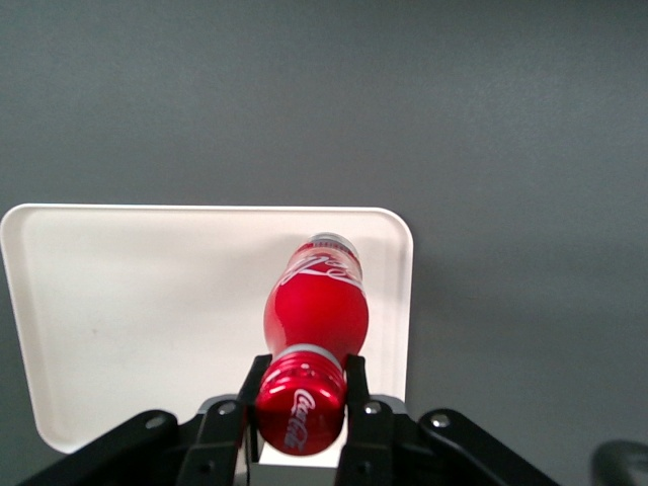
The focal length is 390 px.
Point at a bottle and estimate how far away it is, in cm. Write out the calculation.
Pixel: (315, 309)
Opposite edges: (265, 340), (360, 349)
Size in pixels = sqrt((360 - 265)**2 + (349 - 340)**2) = 95 px
Actual size ~ 4.1 cm
Depth = focal length * actual size / size in pixels = 390 * 4.1 / 95 = 16.8 cm
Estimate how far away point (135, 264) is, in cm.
36.8
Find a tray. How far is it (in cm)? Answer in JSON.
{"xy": [133, 304], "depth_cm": 37.7}
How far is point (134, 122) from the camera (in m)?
0.34
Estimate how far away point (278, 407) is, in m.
0.12
